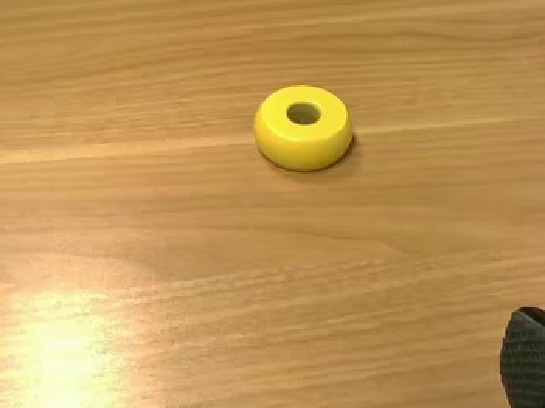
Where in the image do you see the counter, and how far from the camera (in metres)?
[93, 44], 0.368 metres

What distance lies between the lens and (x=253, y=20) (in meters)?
0.39

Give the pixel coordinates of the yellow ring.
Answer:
[302,135]

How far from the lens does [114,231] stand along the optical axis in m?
0.27

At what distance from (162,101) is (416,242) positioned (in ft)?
0.51

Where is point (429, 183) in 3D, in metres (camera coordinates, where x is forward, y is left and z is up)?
(0.295, -0.073, 0.010)

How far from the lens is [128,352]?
23.2 cm

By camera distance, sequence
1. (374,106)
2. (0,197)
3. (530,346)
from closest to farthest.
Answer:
(530,346)
(0,197)
(374,106)

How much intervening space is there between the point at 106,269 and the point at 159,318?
34 mm

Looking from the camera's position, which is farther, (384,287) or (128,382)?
(384,287)

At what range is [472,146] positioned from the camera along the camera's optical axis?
314 mm

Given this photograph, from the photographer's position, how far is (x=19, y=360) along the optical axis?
8.93 inches

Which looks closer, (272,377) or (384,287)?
(272,377)

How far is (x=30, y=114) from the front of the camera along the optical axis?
1.053 feet

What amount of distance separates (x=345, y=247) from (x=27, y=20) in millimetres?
268

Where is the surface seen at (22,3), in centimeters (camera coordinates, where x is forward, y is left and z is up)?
(39.9, 17.5, 14.0)

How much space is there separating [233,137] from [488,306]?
14.1 centimetres

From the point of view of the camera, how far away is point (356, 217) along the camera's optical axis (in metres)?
0.28

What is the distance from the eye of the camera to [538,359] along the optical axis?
8.0 cm
